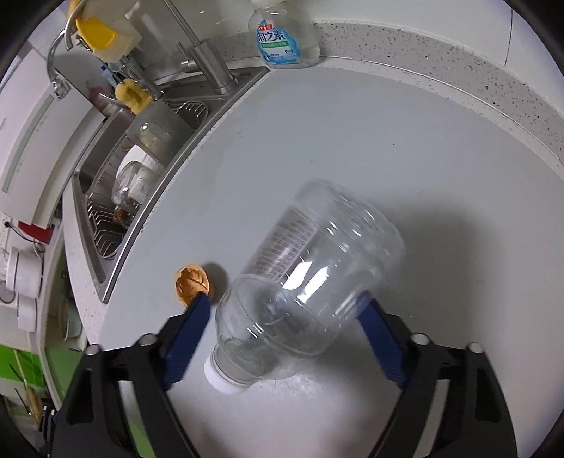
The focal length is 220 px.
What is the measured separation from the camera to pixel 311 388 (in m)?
0.11

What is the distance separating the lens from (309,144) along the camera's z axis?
175 millimetres

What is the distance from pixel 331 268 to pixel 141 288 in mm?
192

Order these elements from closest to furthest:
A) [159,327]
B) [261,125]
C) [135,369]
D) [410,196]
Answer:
1. [135,369]
2. [410,196]
3. [159,327]
4. [261,125]

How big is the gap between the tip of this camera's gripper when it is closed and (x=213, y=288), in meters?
0.06

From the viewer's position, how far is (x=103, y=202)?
36.6 cm

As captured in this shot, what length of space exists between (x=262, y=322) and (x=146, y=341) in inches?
2.22

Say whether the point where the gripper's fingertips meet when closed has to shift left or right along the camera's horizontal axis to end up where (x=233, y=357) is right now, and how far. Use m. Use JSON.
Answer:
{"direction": "left", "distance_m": 0.028}

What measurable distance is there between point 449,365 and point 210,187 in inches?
8.41

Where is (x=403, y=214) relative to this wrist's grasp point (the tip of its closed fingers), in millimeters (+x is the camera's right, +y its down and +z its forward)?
(81, -54, 3)

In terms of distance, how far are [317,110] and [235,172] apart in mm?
103

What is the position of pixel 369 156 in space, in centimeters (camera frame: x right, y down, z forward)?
(6.8, -6.6, 15.4)

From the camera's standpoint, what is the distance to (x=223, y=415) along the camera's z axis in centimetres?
12.1

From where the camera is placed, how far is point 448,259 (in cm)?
11.3

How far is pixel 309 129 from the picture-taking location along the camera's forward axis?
0.18m

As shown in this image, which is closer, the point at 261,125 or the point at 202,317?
the point at 202,317

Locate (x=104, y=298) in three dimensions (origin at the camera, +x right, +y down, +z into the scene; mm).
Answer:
(-226, 75, 195)

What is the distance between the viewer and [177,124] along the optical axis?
0.26 m

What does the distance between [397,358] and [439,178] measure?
0.447 feet

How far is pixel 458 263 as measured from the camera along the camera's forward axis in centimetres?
10.9

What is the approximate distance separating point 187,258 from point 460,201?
22.6 centimetres

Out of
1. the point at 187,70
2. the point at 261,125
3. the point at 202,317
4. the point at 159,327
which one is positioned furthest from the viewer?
the point at 187,70

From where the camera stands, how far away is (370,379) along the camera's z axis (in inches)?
4.15

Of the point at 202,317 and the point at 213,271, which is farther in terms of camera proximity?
the point at 213,271

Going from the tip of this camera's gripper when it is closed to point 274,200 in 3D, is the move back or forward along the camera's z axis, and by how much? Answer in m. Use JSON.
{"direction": "forward", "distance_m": 0.037}

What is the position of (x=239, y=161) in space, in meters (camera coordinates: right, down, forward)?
(-0.042, -0.074, 0.193)
